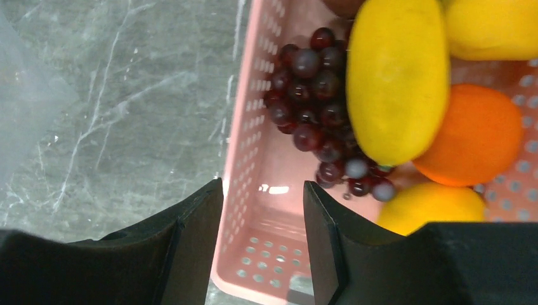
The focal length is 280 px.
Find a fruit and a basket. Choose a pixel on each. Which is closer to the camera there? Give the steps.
Fruit: pixel (473, 150), depth ≈ 18.0 cm
Basket: pixel (262, 250), depth ≈ 26.1 cm
Depths: 18.0 < 26.1
Closer to the camera: fruit
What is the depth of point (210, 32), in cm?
25.6
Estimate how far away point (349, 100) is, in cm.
17.6
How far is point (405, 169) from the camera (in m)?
0.24
